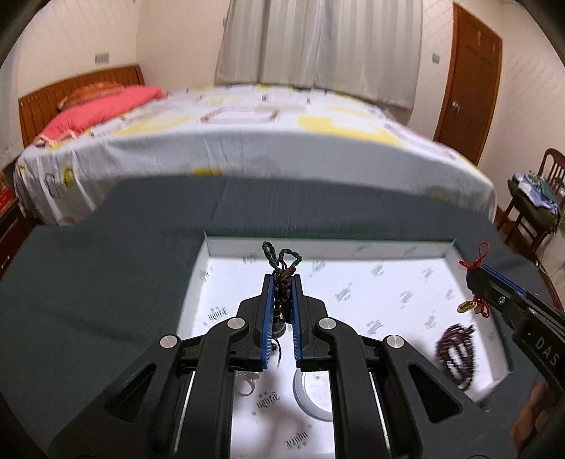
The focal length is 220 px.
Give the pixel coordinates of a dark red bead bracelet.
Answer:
(456, 353)

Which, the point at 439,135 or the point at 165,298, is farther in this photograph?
the point at 439,135

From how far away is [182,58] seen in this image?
131.5cm

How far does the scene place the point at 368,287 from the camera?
0.218m

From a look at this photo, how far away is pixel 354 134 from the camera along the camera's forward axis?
435 millimetres

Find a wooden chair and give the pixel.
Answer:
(534, 215)

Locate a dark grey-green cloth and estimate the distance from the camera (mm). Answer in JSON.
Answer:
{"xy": [106, 282], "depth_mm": 188}

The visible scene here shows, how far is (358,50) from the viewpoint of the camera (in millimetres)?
1186

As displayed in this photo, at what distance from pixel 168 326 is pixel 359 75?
1858mm

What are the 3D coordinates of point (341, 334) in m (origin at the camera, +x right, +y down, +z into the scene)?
(0.020, 0.037, 0.066)

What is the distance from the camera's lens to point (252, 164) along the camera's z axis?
438 millimetres

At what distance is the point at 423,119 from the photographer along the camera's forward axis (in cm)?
154.5

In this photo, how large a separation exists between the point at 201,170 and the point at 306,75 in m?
1.441

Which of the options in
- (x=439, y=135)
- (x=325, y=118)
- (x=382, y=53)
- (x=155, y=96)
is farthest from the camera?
(x=439, y=135)

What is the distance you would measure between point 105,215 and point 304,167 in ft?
1.306

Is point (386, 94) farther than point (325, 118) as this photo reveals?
Yes

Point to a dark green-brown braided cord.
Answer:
(283,268)

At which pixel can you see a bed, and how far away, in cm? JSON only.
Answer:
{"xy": [247, 134], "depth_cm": 42.1}

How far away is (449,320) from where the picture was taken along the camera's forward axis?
17.9 cm

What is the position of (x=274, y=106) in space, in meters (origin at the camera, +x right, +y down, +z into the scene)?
(-0.029, -0.442, 0.703)

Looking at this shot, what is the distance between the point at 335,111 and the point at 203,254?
2.381 ft

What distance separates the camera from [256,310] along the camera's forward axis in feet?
0.284

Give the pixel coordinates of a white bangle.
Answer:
(311, 399)
